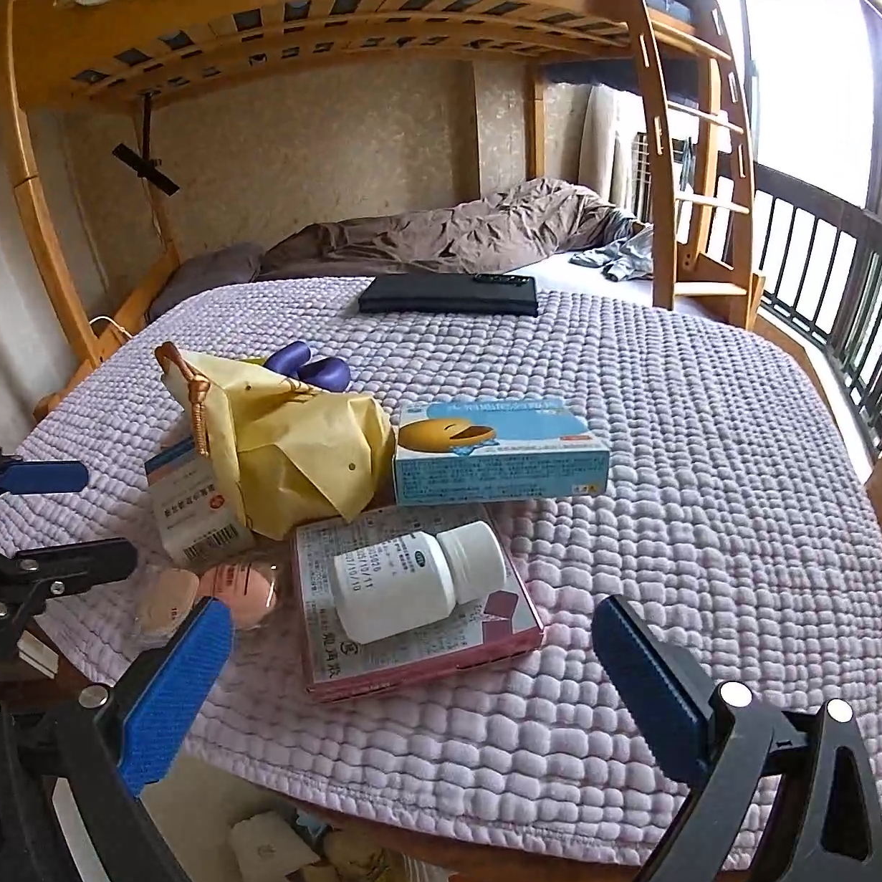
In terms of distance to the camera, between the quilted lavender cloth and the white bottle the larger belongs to the quilted lavender cloth.
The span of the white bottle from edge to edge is 3 cm.
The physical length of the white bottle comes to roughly 6 cm.
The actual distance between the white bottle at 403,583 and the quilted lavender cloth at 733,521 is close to 18 cm.
